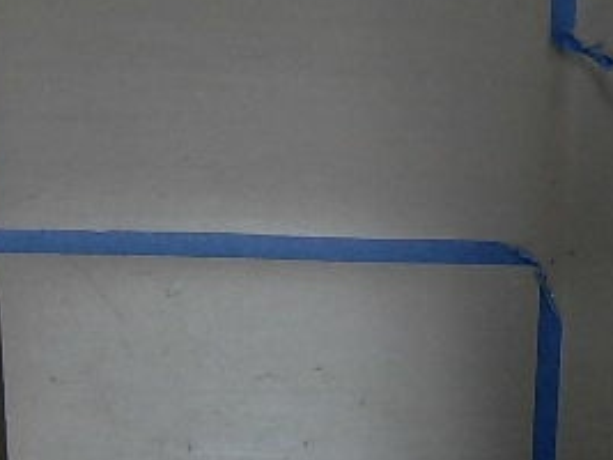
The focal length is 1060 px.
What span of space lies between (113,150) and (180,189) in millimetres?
31

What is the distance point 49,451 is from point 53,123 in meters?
0.138

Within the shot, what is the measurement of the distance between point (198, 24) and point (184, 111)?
35 mm

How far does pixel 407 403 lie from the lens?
445 millimetres

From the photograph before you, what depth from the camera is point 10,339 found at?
0.466 meters

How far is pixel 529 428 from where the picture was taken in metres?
0.439

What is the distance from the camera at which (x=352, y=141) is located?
440mm

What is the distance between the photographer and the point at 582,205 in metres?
0.429

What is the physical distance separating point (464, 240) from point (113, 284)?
14.7 cm

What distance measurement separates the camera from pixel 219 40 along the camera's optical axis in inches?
17.47

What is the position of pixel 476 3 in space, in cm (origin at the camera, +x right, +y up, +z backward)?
(6.8, 9.1, -42.8)

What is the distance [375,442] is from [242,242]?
10.1 cm

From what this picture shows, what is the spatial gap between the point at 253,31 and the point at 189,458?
0.181m

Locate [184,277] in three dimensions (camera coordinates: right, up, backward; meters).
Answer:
(-0.050, -0.020, -0.454)

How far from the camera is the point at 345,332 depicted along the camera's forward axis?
0.446 meters

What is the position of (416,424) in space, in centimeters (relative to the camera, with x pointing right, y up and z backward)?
(4.6, -8.2, -44.5)

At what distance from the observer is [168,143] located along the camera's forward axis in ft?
1.476

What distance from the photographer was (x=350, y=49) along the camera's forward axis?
437mm
